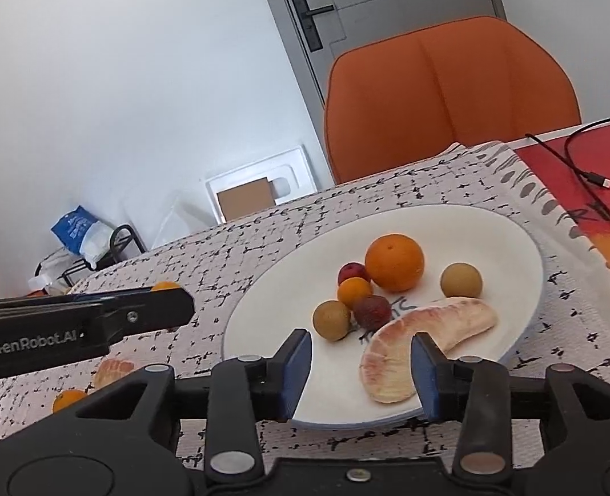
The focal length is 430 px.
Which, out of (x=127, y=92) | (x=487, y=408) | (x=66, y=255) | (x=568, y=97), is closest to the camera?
(x=487, y=408)

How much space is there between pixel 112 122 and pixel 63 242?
1.931 feet

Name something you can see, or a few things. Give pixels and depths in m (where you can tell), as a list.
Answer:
- plate (512, 232): 0.246 m
- dark red fruit (372, 311): 0.259 m
- peeled pomelo segment (390, 354): 0.220 m
- small orange fruit (71, 399)

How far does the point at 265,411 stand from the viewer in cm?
9.2

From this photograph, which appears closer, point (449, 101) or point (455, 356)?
point (455, 356)

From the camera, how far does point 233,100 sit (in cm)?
164.4

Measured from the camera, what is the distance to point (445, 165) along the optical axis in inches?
18.05

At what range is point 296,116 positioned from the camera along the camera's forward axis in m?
1.651

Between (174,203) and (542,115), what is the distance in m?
1.603

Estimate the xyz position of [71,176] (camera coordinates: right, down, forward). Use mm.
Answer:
(-1170, -343, 1872)

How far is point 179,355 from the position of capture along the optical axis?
13.29 inches

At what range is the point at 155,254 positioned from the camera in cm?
59.2

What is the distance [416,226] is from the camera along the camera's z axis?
310mm

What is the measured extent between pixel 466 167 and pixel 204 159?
1.504 meters

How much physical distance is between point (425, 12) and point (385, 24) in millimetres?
165

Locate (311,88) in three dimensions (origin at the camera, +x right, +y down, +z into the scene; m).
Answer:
(0.016, -0.620, 1.589)

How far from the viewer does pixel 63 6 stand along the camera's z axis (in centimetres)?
148.7
